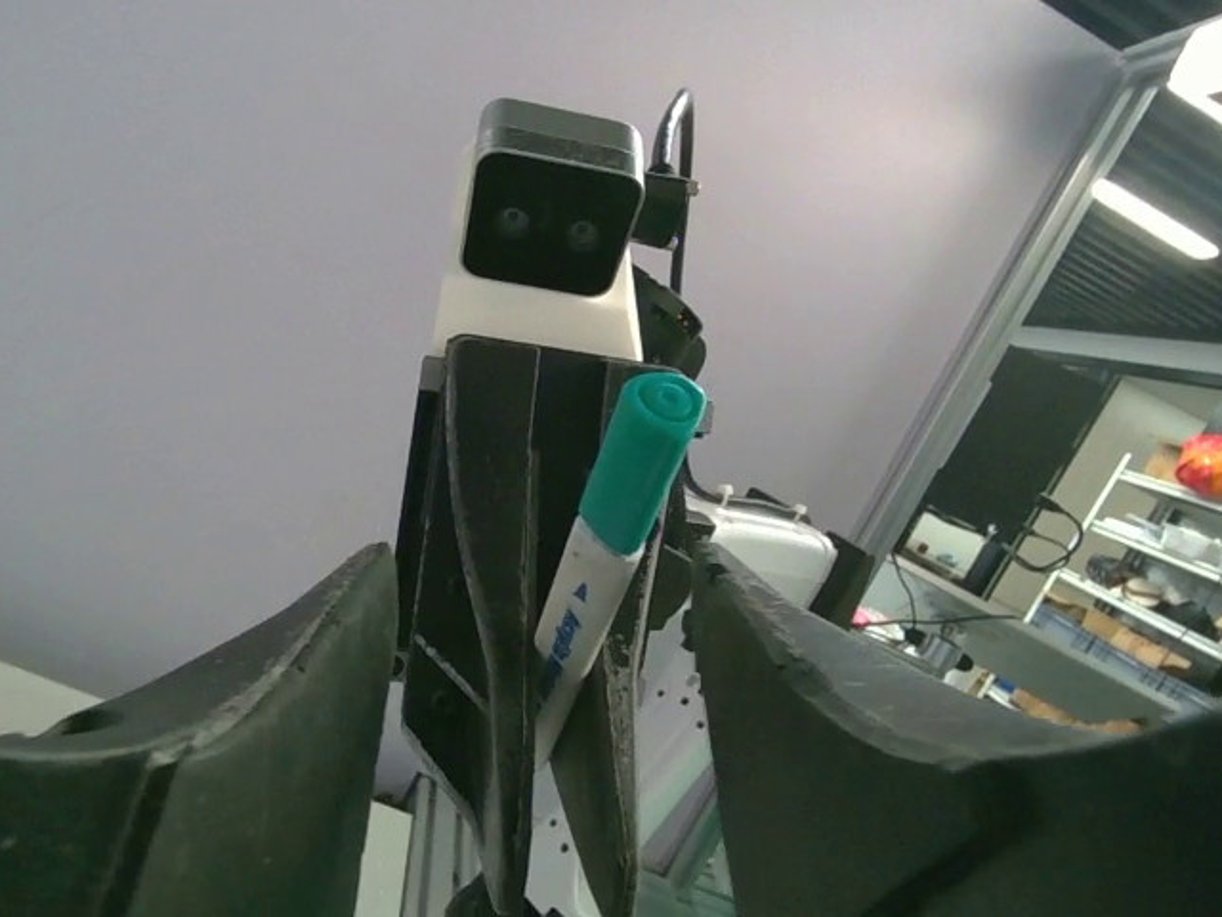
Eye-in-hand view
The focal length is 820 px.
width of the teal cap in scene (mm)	11
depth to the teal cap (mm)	114
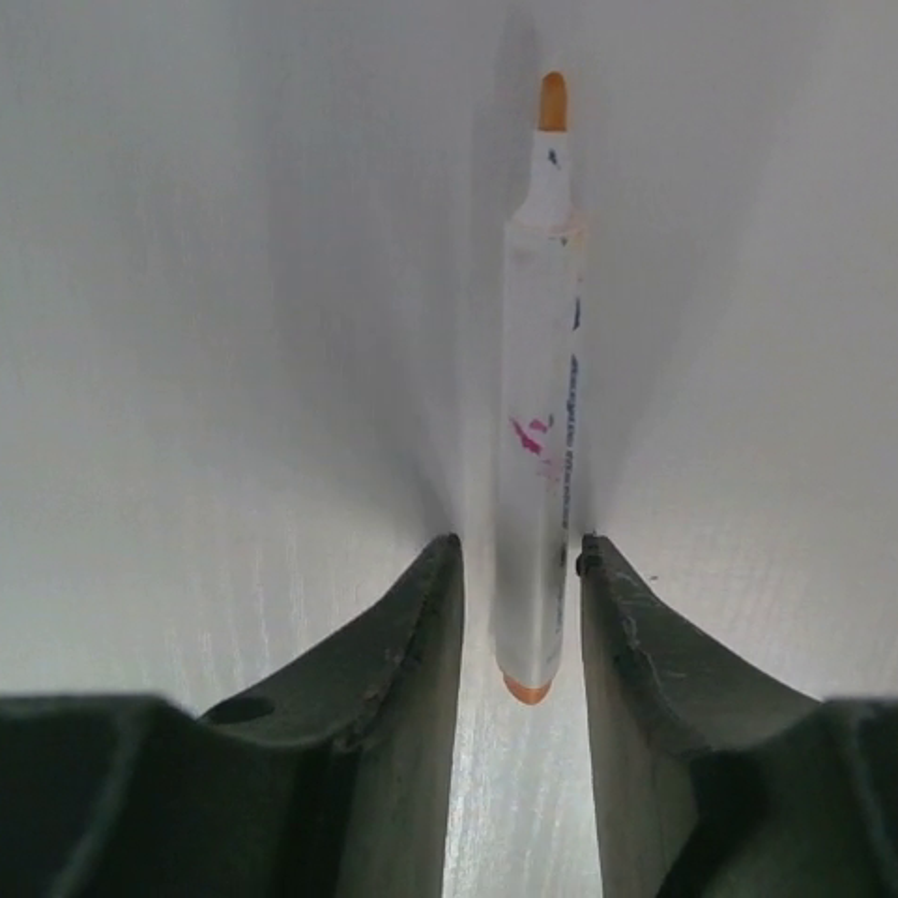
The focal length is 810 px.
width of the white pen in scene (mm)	12
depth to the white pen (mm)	120
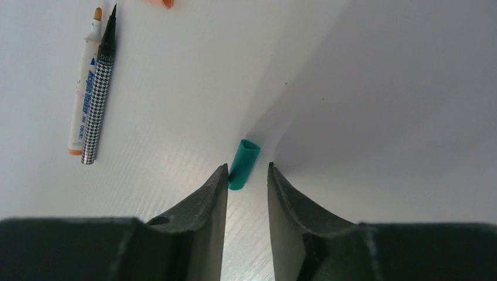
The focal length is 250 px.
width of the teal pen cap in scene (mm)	12
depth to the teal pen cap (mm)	147
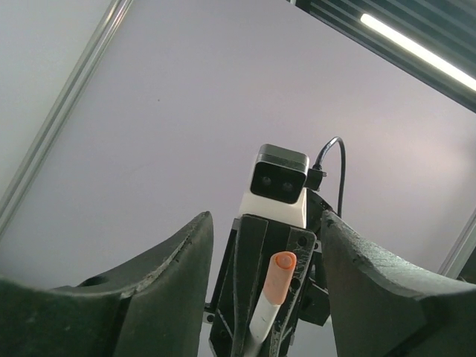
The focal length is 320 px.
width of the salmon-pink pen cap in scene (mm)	11
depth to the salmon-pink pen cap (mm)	150
